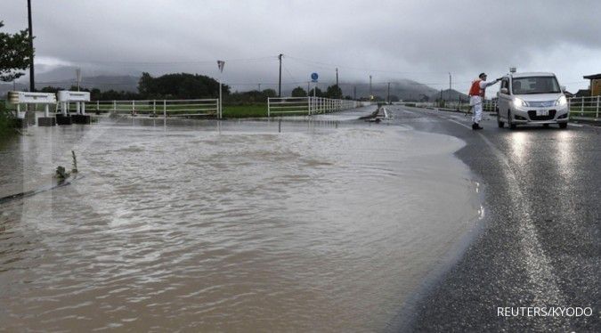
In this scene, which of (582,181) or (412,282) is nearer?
(412,282)

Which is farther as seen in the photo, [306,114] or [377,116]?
[306,114]

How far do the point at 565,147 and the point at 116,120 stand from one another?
22729mm

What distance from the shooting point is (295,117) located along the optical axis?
2872 cm

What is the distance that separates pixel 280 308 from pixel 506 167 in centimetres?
593

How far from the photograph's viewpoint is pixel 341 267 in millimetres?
3514

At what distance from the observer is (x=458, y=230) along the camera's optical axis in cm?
443

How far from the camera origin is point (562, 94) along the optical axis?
15.9 meters

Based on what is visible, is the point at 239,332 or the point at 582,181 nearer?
the point at 239,332

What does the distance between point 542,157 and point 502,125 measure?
29.7ft

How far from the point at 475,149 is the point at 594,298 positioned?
26.7 ft

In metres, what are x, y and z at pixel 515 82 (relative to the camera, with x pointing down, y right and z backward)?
(-2.69, 6.86, -16.81)

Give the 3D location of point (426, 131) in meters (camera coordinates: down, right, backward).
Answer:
(-1.11, 3.96, -16.59)

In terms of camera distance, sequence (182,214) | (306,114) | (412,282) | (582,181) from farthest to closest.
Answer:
(306,114), (582,181), (182,214), (412,282)

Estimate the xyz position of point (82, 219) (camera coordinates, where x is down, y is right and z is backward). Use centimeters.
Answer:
(49, -202, -487)

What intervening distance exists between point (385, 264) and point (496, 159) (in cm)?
596

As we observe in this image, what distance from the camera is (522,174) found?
7180mm

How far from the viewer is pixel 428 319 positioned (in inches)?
106

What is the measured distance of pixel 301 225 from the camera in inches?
182

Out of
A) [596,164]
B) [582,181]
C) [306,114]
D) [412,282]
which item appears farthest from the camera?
[306,114]

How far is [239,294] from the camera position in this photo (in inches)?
121

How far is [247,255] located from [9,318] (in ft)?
5.11

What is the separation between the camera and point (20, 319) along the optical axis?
2721mm
